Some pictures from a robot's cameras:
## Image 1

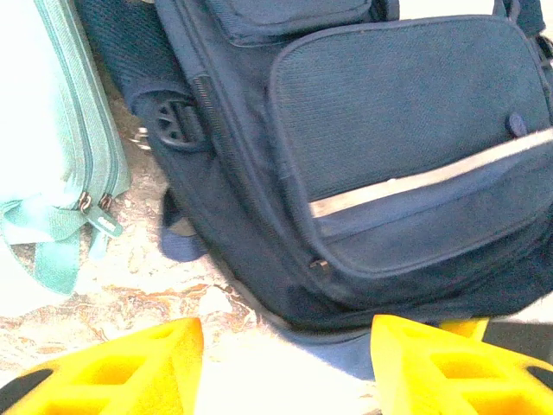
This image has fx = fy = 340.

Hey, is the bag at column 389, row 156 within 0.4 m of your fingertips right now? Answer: yep
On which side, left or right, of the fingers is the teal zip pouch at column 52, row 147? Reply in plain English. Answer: Looks like left.
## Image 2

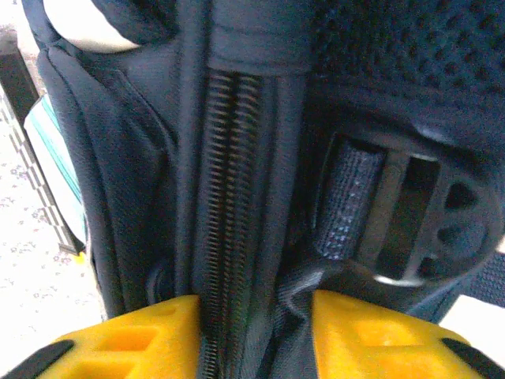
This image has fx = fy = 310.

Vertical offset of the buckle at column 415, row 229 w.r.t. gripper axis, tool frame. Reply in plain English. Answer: A correction of 0.033 m up.
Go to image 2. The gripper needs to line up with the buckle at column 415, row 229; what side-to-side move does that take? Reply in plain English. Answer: 0.037 m right, more or less.
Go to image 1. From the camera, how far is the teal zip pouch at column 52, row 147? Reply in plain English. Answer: It's 0.159 m away.
